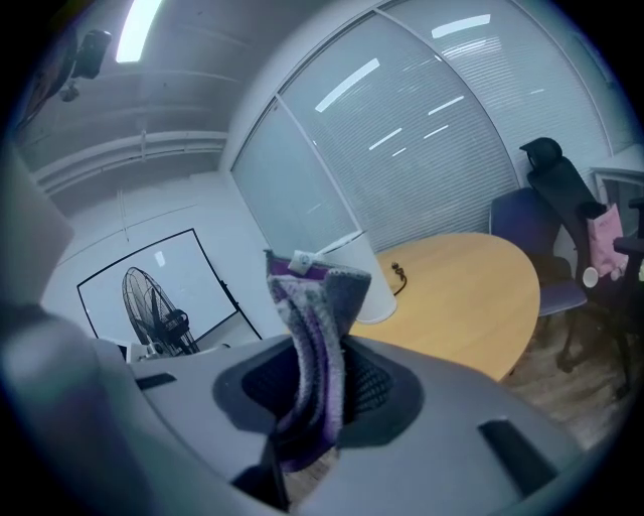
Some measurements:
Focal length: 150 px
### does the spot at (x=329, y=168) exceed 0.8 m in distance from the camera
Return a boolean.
True

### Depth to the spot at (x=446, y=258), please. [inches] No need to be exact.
21 in.

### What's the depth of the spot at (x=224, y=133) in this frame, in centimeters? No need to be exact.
139 cm.

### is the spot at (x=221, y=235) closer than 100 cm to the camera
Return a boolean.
False

